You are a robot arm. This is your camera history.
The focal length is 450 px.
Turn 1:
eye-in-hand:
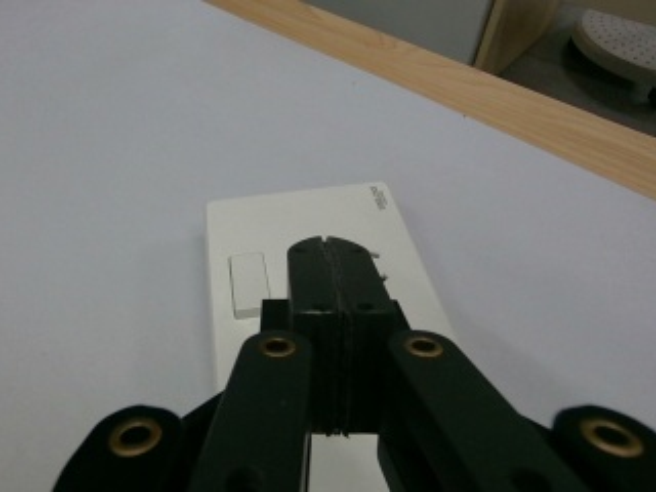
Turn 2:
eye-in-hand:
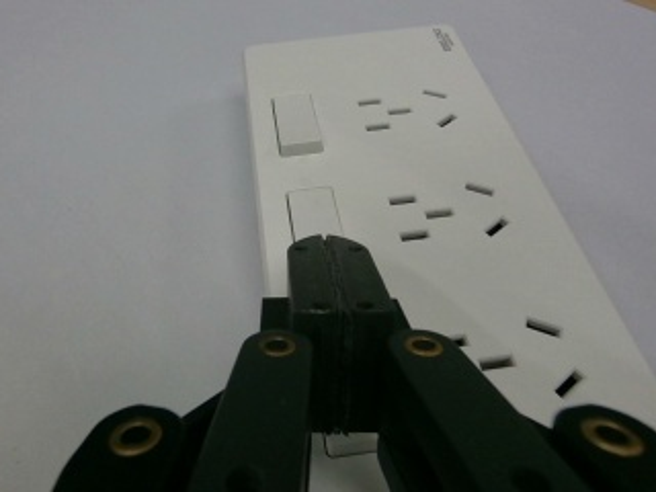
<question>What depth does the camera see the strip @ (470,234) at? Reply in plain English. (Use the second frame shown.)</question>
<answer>The camera is separated from the strip @ (470,234) by 0.125 m.</answer>
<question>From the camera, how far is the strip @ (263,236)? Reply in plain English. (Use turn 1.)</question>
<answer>Relative to the camera, the strip @ (263,236) sits at a depth of 0.185 m.</answer>
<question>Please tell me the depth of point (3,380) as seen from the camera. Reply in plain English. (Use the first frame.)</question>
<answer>Point (3,380) sits 0.161 m from the camera.</answer>
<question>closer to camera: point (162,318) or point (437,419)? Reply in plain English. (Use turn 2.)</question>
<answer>Between point (437,419) and point (162,318), the nearer to the camera turns out to be point (437,419).</answer>
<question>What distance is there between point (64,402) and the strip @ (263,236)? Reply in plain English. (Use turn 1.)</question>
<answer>Measured point to point, point (64,402) and the strip @ (263,236) are 0.099 m apart.</answer>
